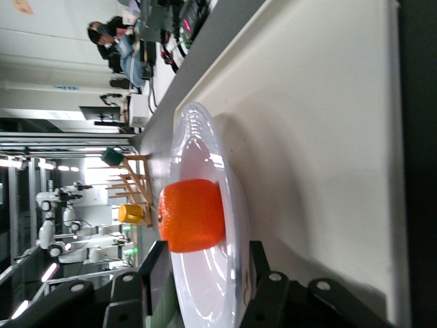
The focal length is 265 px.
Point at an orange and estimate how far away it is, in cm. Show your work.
Pixel: (193, 215)
Edge pixels: (187, 179), (194, 251)
Apparent size = √((194 - 187)² + (251 - 179)²) = 72 px
Physical size ≈ 6.4 cm
Depth = focal length × physical size / apparent size = 265 × 6.4 / 72 = 23.6 cm
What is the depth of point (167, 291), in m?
0.492
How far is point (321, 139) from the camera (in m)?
0.131
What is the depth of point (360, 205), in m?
0.108
